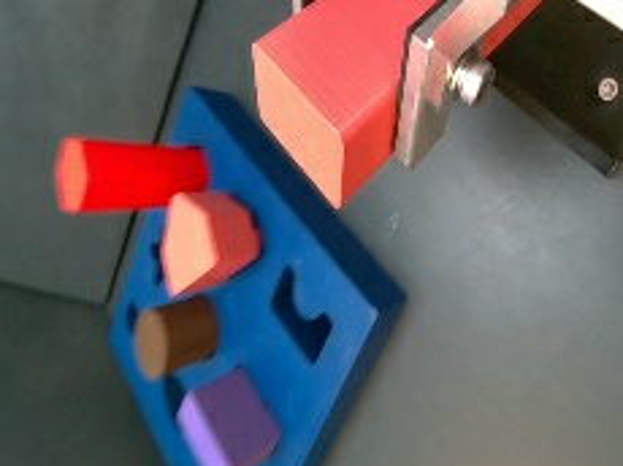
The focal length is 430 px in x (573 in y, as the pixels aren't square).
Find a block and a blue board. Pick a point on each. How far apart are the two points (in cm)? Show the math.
Block: at (209, 237), depth ≈ 28.5 cm
Blue board: at (329, 291), depth ≈ 29.3 cm
Difference in the image plane ≈ 8.5 cm
Depth difference = 29.3 − 28.5 = 0.8 cm
Distance = √(difference in the image plane² + depth difference²) = √(8.5² + 0.8²) = 8.5 cm
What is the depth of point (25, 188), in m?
0.465
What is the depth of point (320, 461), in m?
0.345
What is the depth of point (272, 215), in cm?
32.1
